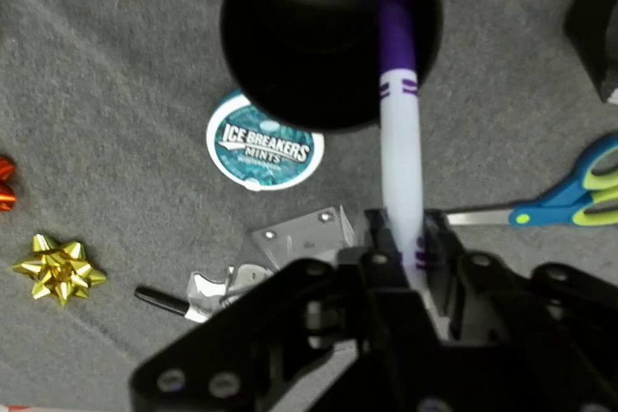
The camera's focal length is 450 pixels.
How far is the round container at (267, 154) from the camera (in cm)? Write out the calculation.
True span ≈ 7.7 cm
Opposite edges: (208, 122), (310, 175)
Span in pixels = √((310 − 208)² + (175 − 122)²) = 115 px
Depth = focal length × true span ÷ span in pixels = 450 × 7.7 ÷ 115 = 30.1 cm
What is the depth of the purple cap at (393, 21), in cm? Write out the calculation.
True span ≈ 1.3 cm
Opposite edges: (379, 22), (411, 20)
Span in pixels = √((411 − 379)² + (22 − 20)²) = 32 px
Depth = focal length × true span ÷ span in pixels = 450 × 1.3 ÷ 32 = 18.3 cm
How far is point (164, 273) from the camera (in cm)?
41.4
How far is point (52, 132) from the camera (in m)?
0.32
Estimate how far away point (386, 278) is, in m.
0.12
